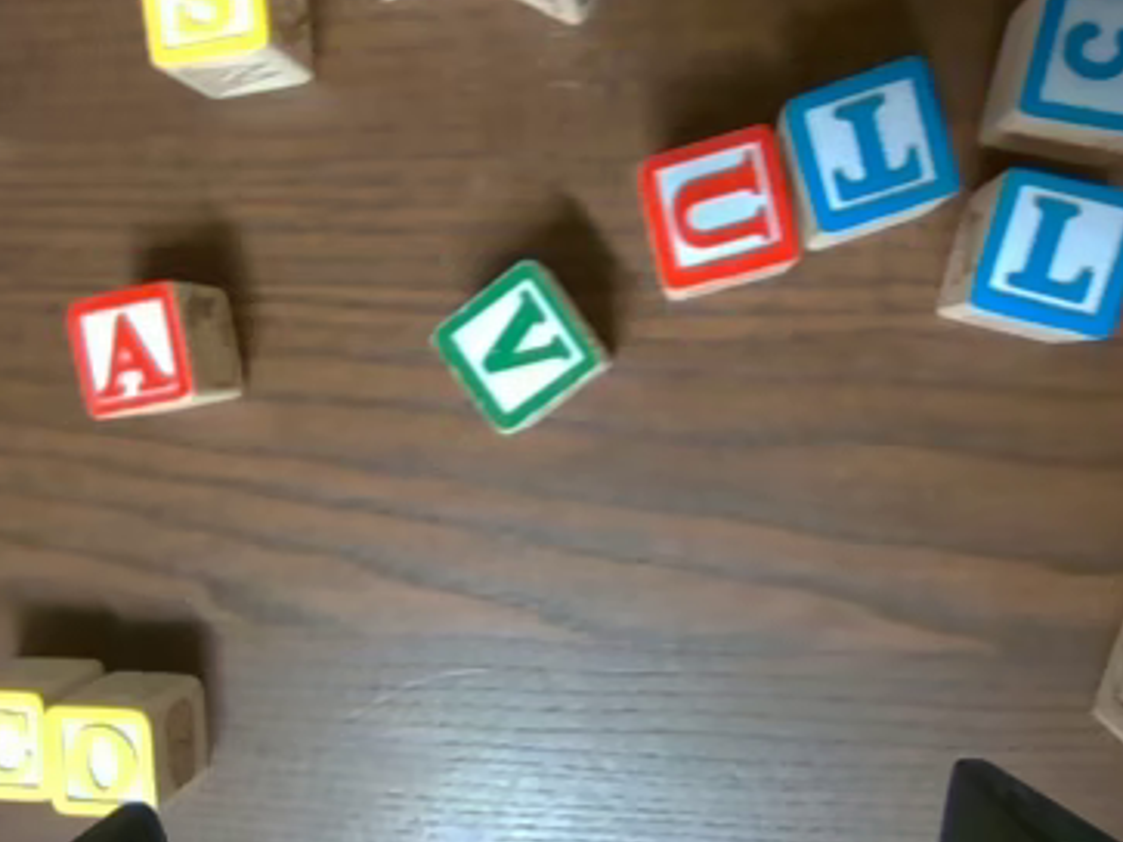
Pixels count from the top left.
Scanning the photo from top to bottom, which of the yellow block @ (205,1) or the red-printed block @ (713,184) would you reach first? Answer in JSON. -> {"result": "the yellow block"}
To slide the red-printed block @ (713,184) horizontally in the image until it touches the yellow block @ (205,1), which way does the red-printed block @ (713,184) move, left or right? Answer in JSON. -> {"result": "left"}
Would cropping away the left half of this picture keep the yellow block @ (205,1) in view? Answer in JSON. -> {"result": "no"}
